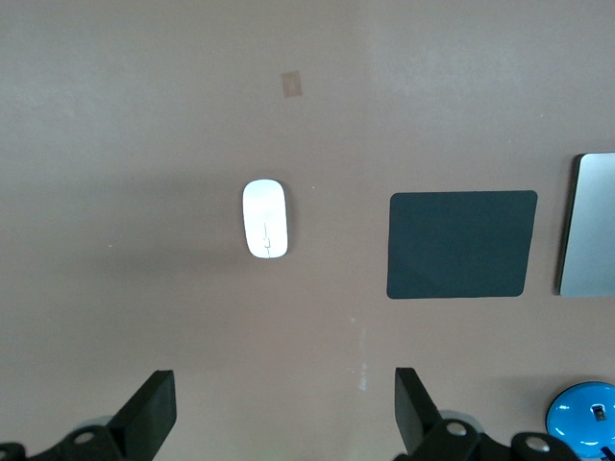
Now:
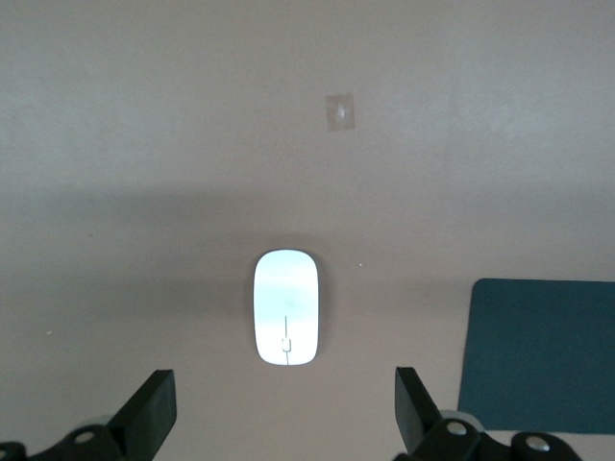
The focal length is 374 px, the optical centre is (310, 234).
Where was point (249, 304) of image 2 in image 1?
[241, 219]
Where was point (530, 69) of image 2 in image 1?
[417, 48]
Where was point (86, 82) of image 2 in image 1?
[123, 73]
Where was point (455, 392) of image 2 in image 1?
[384, 273]
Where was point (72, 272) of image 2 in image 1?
[122, 202]
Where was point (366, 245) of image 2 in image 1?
[316, 174]
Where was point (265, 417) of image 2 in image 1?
[257, 296]
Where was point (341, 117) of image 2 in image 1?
[292, 88]
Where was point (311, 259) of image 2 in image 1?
[280, 185]
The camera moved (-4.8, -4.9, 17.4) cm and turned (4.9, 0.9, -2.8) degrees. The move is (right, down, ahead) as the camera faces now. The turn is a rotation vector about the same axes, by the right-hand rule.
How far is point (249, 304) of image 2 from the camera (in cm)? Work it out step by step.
In image 1: (241, 219)
Lens distortion: small
Without the rotation = (241, 219) rotated by (-4.9, -0.9, 2.8) degrees = (235, 247)
Disparity in y = 247 - 304 = -57 px
Pixels from centre = 247 - 234 = 13 px
Depth = (focal length * move down - pixels from centre * move ahead) / disparity = (374 * (-4.9) - 13 * 17.4) / (-57) = (-1832.6 - 226.2) / (-57) = -2058.8 / (-57) = 36.1 cm
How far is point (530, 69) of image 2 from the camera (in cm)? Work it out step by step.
In image 1: (417, 48)
Lens distortion: small
Without the rotation = (417, 48) rotated by (-4.9, -0.9, 2.8) degrees = (415, 92)
Disparity in x = 415 - 530 = -115 px
Pixels from centre = 415 - 310 = 105 px
Depth = (focal length * move right - pixels from centre * move ahead) / disparity = (374 * (-4.8) - 105 * 17.4) / (-115) = (-1795.2 - 1827) / (-115) = -3622.2 / (-115) = 31.5 cm
